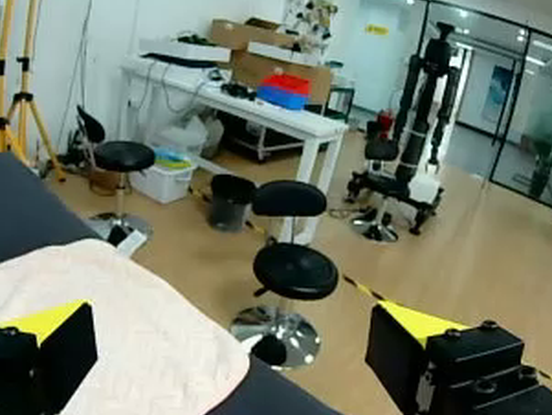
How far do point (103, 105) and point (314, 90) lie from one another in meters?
1.487

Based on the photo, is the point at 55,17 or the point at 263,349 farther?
the point at 55,17

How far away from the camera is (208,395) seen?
1.216 feet

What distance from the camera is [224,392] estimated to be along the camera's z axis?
0.380 metres

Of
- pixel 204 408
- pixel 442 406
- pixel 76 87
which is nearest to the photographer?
pixel 442 406

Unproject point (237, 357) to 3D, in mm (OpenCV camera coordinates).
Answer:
(-42, 177, 431)

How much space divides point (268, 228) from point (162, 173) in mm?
678

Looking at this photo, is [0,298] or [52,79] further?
[52,79]

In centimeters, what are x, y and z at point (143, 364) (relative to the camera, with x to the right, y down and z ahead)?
(-14.1, 17.6, 38.5)

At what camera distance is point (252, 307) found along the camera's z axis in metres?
1.544

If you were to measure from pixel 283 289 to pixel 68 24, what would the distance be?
1836mm

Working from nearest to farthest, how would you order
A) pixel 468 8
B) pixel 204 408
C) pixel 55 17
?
pixel 204 408 < pixel 55 17 < pixel 468 8

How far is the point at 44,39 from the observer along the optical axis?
5.606ft

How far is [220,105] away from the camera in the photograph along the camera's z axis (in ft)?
6.068

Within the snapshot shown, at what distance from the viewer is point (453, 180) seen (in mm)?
4030

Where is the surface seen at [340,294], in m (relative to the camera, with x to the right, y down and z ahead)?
(0.311, 0.418, 1.810)

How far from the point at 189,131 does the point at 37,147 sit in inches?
40.66

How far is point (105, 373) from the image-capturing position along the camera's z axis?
35.6cm

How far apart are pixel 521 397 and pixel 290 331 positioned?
1.447 metres

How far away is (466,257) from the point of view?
240.8cm

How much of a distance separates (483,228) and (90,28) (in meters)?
3.254

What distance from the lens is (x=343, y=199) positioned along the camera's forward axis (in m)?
2.863

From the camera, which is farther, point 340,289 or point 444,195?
point 444,195
